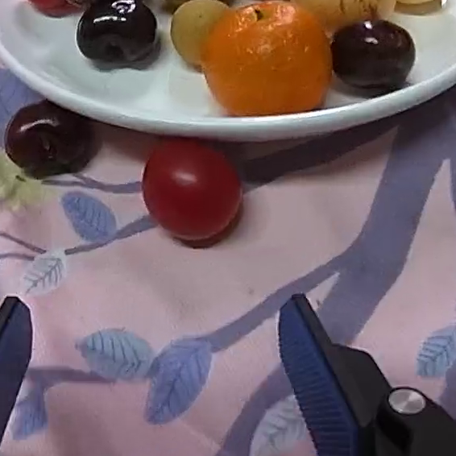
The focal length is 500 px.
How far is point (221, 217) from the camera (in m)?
0.153
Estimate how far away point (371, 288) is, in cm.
14.4
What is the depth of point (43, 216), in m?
0.183
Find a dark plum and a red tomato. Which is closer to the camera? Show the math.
Dark plum: at (50, 138), depth ≈ 18.3 cm
Red tomato: at (191, 190), depth ≈ 15.1 cm
Comparison: 15.1 < 18.3
Answer: red tomato
